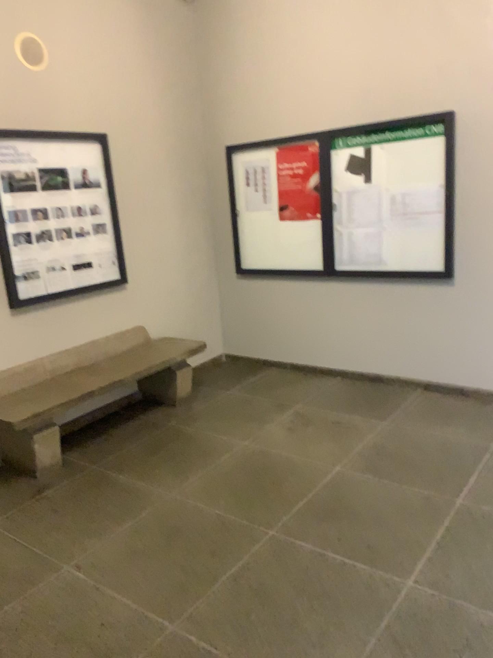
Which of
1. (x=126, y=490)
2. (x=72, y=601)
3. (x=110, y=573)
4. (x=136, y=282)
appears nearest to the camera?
(x=72, y=601)

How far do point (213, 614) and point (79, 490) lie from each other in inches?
52.1

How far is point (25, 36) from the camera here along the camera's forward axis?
3529 mm

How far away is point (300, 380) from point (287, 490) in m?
1.73

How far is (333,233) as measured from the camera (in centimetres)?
436

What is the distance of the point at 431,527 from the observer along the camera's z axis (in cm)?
256

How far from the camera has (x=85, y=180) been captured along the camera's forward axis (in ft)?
13.0

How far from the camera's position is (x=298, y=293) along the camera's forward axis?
15.5 feet

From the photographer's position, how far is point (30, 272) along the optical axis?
3666mm

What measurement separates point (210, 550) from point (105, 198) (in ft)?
8.91

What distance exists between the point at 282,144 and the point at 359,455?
259cm

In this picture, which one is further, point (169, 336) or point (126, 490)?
point (169, 336)

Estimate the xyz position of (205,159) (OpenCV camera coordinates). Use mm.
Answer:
(-361, -1466, 4914)

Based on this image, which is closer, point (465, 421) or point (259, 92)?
point (465, 421)

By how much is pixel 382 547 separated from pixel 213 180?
354 cm

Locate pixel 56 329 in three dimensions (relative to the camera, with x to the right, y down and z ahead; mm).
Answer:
(-1353, 52, 3895)

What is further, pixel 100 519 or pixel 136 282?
pixel 136 282

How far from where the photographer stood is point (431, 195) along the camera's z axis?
3.85 m

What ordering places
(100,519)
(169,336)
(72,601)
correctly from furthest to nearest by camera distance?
(169,336) → (100,519) → (72,601)

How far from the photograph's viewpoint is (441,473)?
9.86 ft

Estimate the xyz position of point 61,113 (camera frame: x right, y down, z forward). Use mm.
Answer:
(-1279, -1452, 3787)

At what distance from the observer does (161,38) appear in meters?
4.46

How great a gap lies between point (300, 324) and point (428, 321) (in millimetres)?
1135
